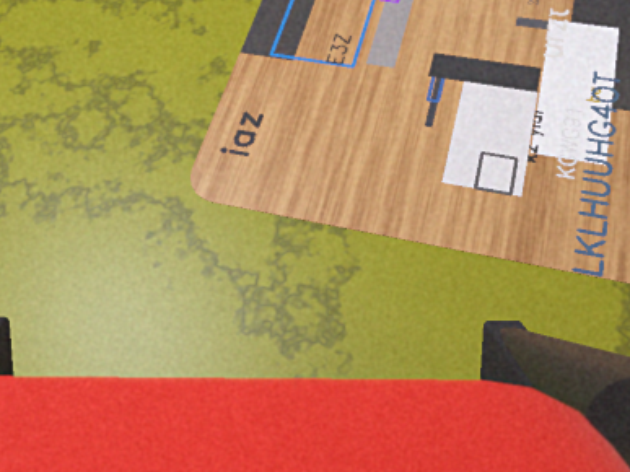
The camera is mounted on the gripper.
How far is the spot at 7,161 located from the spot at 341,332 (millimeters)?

174 mm

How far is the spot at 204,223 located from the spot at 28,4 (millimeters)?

173 mm

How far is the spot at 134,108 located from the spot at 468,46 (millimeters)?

160 mm

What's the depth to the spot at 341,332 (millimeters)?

291 mm

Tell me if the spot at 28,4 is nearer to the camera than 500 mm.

yep

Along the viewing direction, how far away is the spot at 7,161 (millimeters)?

343 mm

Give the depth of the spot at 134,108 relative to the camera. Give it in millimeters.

354 mm

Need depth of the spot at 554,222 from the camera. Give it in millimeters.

307 mm

